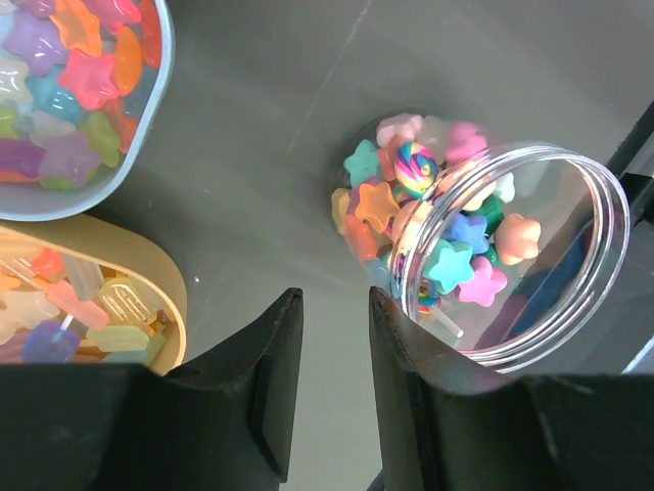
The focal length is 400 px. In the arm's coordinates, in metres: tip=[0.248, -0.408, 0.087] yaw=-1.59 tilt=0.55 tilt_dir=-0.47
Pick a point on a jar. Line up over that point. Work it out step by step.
Jar: pixel (496, 240)
Going straight down, the gripper lands at: (301, 233)
Error right in the picture ~ 0.083 m
Error up in the picture ~ 0.006 m
Picture right, in the arm's axes = (cos(yaw), sin(yaw)) = (cos(-1.59), sin(-1.59)) = (-0.019, -1.000)
Picture up, in the arm's axes = (-sin(yaw), cos(yaw)) = (1.000, -0.019)
Move = error right * picture right + error up * picture up = 0.083 * (-0.019, -1.000) + 0.006 * (1.000, -0.019) = (0.004, -0.083) m
Target = tip + move = (0.248, -0.408) + (0.004, -0.083) = (0.252, -0.491) m
Length of the move = sqrt(0.004**2 + (-0.083)**2) = 0.083 m
Already lined up (within 0.02 m)? 0.083 >= 0.02, so no
